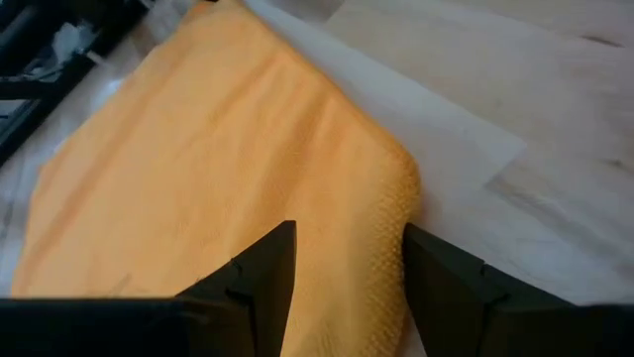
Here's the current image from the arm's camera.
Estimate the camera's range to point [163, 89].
Roughly 290 mm from the viewpoint.
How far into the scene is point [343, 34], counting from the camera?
About 192 mm.
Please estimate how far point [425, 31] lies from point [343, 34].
My estimate is 52 mm.
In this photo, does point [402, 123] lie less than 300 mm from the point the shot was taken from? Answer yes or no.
Yes
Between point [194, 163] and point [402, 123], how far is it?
Straight line: 136 mm.
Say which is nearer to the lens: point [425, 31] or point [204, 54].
Point [425, 31] is nearer.
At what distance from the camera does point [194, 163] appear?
Depth: 210 mm.
